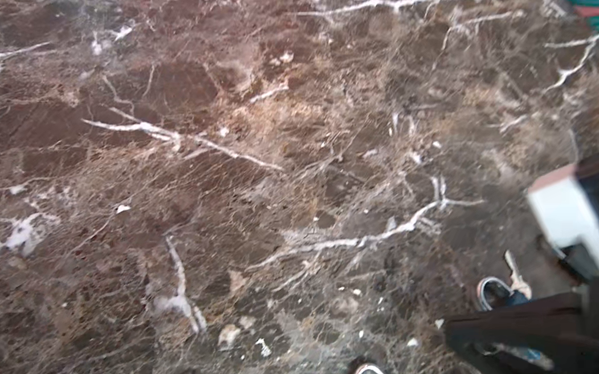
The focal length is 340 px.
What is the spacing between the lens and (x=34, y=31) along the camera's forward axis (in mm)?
333

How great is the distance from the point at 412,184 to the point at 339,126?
3.45 inches

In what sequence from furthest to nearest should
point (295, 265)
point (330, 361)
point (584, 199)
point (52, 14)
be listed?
1. point (52, 14)
2. point (295, 265)
3. point (330, 361)
4. point (584, 199)

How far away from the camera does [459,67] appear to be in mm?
398

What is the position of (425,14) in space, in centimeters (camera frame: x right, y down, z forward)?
(16.3, -20.6, 43.1)

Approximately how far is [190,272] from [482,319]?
20.2 cm

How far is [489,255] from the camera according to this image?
29.9 centimetres

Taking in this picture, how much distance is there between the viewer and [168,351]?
23.7cm

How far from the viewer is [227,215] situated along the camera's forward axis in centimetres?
28.3

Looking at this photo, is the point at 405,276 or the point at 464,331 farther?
the point at 405,276

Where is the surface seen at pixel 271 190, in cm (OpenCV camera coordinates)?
(-2.3, 0.3, 29.8)

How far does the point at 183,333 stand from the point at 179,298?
2.3 centimetres

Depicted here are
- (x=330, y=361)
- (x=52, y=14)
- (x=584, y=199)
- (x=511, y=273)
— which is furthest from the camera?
(x=52, y=14)

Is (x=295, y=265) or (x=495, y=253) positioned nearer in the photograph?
(x=295, y=265)

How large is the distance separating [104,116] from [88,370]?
0.611ft

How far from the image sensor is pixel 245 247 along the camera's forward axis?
274mm

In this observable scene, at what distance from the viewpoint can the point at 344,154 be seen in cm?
32.3

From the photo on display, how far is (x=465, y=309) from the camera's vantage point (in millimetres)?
275

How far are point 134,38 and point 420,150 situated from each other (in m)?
0.299

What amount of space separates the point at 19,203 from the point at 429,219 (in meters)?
0.326

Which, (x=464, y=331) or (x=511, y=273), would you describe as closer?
(x=464, y=331)

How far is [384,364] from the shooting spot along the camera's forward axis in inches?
9.86

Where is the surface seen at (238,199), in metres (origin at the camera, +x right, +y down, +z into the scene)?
(-0.049, 0.009, 0.291)
